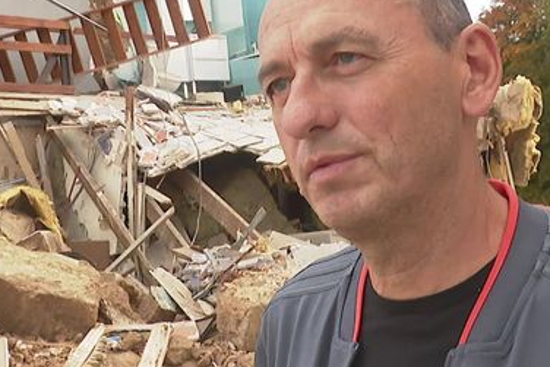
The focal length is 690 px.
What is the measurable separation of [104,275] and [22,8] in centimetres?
929

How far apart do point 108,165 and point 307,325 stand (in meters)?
8.83

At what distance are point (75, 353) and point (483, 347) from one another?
4.06m

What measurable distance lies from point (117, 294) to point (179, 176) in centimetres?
492

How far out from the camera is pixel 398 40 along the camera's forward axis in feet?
4.09

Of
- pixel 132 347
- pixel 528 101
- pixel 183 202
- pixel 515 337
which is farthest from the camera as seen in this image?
pixel 183 202

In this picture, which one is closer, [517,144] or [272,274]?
[272,274]

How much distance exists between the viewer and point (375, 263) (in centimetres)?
138

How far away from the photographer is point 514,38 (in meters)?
20.6

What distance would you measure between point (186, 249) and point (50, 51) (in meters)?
4.51

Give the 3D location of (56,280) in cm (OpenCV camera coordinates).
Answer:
(-179, 79, 547)

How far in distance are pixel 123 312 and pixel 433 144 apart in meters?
5.21

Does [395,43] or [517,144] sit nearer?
[395,43]

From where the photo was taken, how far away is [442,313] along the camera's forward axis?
131 centimetres

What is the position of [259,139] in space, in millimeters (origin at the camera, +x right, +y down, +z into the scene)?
(-264, -726, 11469)

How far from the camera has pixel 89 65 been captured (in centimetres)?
1370

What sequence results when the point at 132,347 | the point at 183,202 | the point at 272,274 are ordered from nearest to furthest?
the point at 132,347
the point at 272,274
the point at 183,202

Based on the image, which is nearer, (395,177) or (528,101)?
(395,177)

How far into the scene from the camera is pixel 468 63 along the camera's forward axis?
4.32ft

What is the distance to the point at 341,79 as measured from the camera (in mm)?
1270

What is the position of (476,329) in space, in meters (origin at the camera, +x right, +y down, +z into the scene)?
(0.34, 0.25, 1.21)

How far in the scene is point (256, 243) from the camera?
8477 mm

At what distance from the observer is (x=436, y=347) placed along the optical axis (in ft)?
4.22
